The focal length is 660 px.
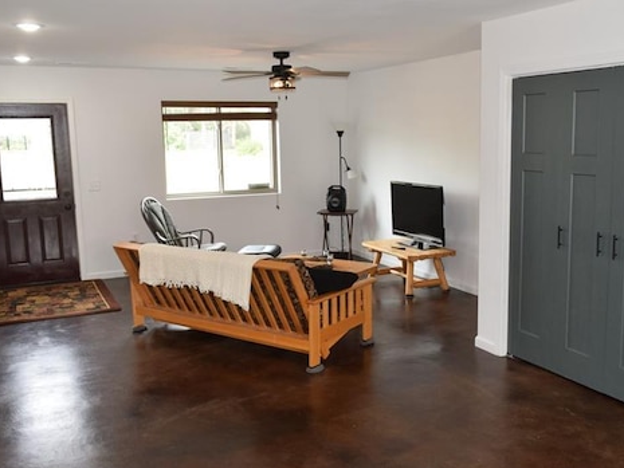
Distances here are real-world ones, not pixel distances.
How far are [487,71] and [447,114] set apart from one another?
217 centimetres

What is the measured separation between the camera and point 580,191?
13.0 ft

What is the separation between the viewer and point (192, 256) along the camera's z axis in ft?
15.9

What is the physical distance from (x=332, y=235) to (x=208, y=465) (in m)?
5.73

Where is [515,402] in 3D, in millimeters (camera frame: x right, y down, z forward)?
(1221, 1013, 3914)

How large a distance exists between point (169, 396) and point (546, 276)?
2544 millimetres

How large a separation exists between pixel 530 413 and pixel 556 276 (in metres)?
0.94

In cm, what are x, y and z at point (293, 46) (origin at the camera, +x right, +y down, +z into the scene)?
(-16, -158, 559)

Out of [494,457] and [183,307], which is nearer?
[494,457]

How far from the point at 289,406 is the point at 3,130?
497 cm

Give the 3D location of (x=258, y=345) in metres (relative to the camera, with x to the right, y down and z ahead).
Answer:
(-0.41, 0.86, 5.16)

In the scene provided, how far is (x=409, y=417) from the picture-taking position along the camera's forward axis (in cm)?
378

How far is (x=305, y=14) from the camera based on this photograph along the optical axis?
411 cm

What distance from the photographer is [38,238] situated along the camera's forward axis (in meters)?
7.45

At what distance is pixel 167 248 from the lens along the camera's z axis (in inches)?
198

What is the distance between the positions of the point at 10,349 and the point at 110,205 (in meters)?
2.74

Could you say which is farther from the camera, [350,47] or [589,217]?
[350,47]

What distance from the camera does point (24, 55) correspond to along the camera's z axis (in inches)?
245

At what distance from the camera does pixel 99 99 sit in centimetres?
747

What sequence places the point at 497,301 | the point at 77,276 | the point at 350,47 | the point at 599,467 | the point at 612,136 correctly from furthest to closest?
the point at 77,276, the point at 350,47, the point at 497,301, the point at 612,136, the point at 599,467

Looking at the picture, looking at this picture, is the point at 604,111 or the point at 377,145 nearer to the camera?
the point at 604,111

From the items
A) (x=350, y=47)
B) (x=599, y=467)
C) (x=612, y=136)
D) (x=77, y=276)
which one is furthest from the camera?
(x=77, y=276)

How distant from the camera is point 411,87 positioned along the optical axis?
725cm
